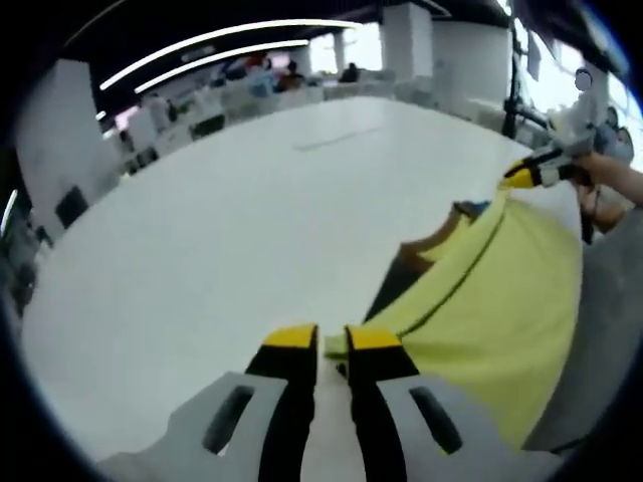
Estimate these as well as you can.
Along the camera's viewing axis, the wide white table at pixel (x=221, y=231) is 10.4 in out.
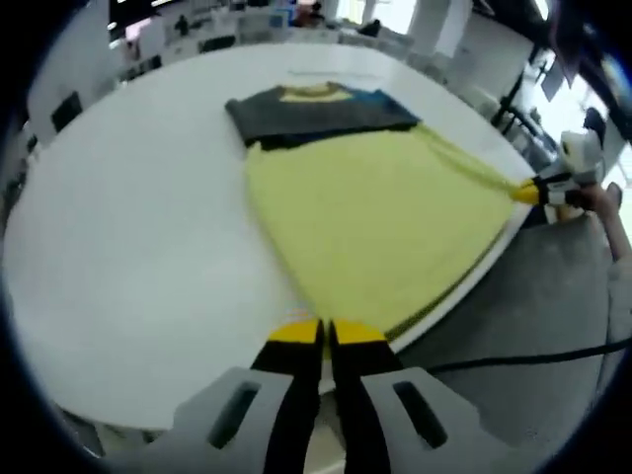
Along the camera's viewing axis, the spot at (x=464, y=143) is 14.9 in out.
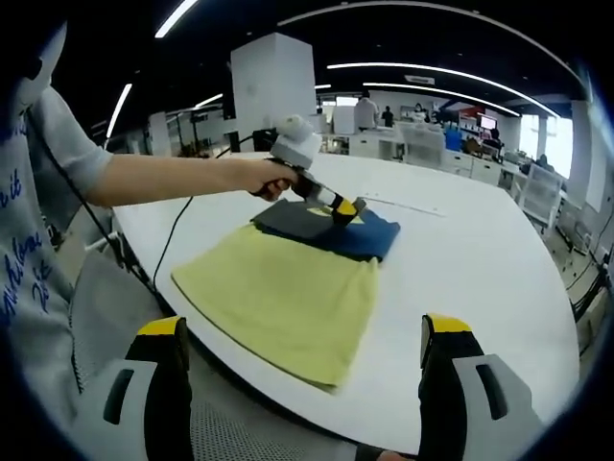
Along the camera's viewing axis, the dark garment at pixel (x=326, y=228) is 18.4 in out.
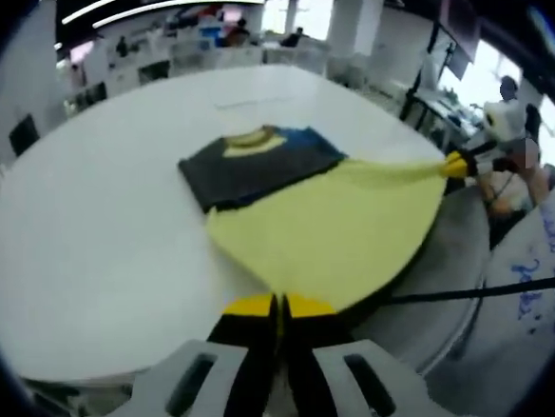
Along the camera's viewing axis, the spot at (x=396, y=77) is 128.4 in out.
